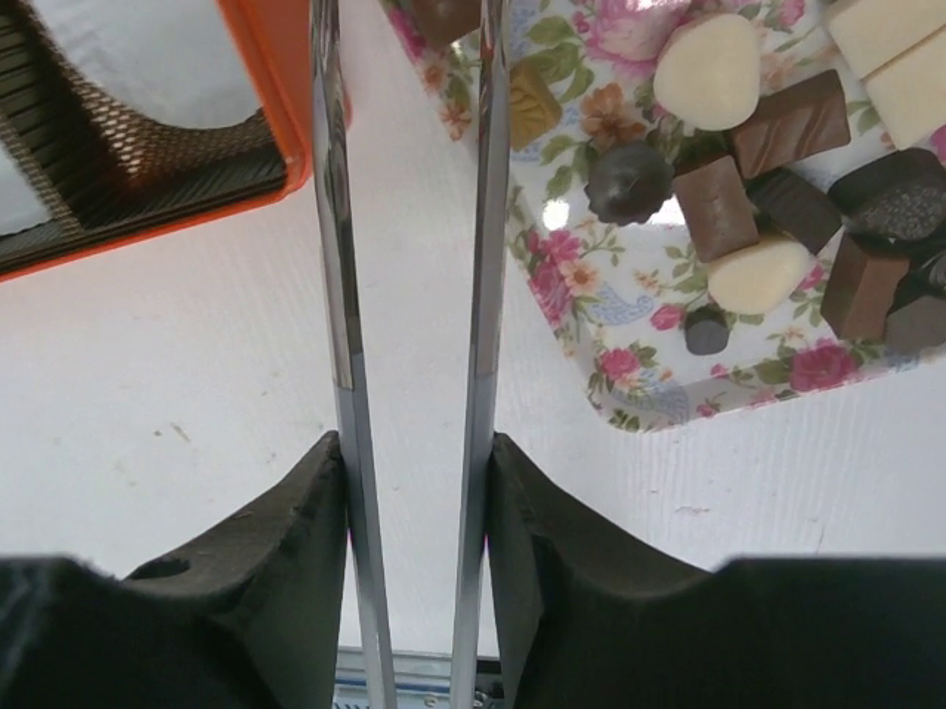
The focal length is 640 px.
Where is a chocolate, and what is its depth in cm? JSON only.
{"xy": [896, 192], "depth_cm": 20.9}
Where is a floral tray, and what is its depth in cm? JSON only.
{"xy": [618, 279], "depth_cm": 26.4}
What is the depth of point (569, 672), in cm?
6.4
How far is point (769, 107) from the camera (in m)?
0.206
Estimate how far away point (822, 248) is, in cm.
24.0
